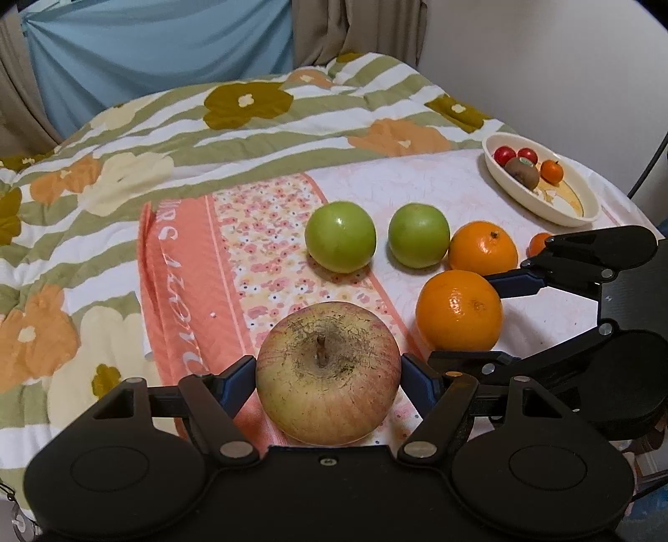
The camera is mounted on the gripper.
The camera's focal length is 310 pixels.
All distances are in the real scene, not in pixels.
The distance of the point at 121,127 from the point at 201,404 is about 109.6 centimetres.
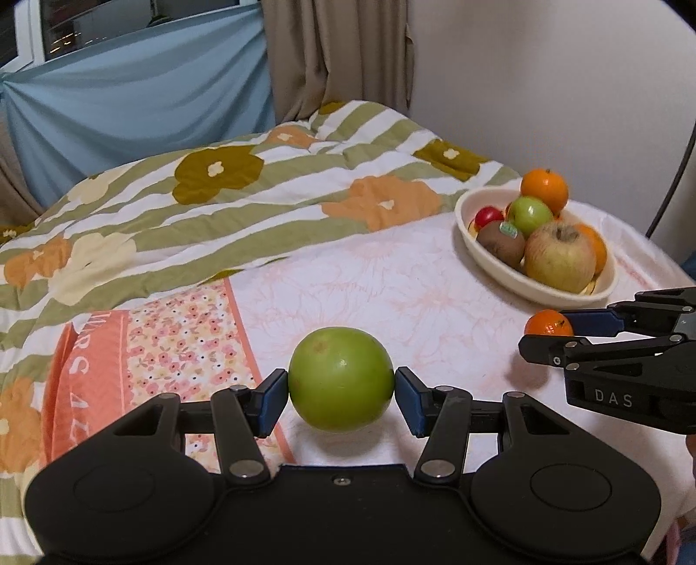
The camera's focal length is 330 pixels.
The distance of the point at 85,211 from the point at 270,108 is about 89.5 centimetres.
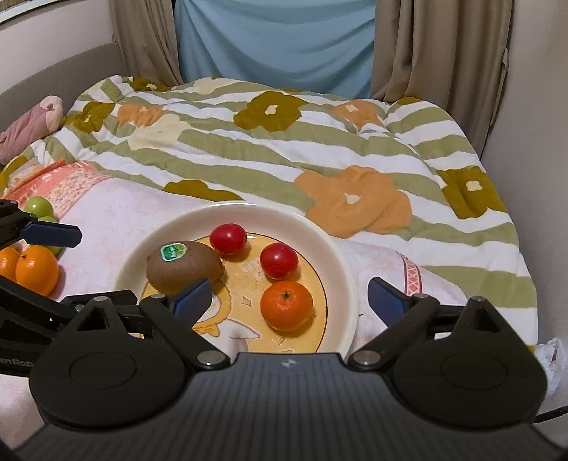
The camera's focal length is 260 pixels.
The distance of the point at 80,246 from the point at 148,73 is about 152.7 centimetres.
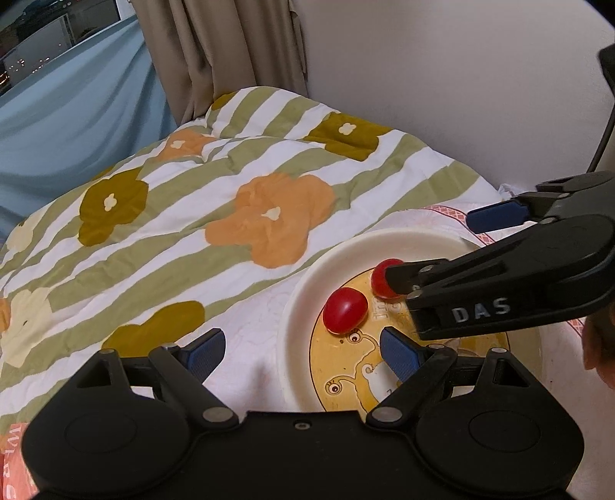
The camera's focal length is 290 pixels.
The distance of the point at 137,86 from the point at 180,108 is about 25.9 centimetres.
